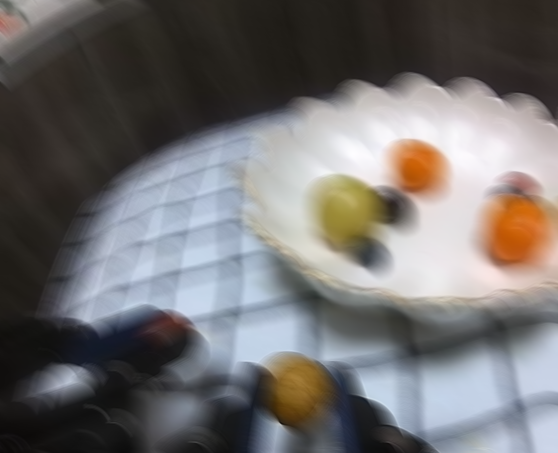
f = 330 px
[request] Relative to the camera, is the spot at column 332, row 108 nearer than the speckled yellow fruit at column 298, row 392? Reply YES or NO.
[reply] NO.
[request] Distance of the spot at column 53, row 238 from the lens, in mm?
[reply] Around 500 mm.
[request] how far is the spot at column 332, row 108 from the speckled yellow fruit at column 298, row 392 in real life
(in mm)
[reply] Around 288 mm.
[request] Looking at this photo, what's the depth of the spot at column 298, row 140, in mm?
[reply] Around 303 mm.
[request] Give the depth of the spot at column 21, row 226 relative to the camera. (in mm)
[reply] Around 447 mm.
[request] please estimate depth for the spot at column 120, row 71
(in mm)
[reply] Around 500 mm.
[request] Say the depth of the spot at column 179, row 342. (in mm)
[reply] Around 139 mm.
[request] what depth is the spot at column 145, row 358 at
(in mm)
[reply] Around 121 mm.
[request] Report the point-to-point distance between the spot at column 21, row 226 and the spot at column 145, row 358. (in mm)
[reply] Around 511 mm.
